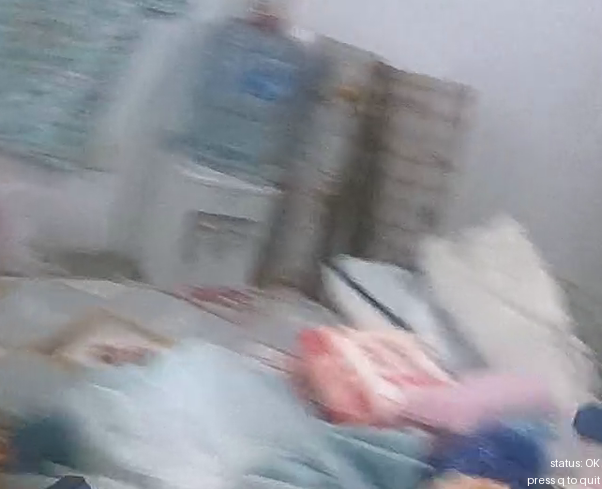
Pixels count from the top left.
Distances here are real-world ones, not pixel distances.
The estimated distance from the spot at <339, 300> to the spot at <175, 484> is fifty-two centimetres.
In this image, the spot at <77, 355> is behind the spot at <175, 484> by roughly twenty-eight centimetres.
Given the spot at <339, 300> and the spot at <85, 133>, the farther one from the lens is the spot at <85, 133>.
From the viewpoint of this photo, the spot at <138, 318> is seventy-one centimetres away.
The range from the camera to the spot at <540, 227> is two hundred sixty-six centimetres.
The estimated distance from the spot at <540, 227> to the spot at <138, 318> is two hundred twenty-five centimetres.
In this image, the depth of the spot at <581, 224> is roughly two hundred seventy-six centimetres.
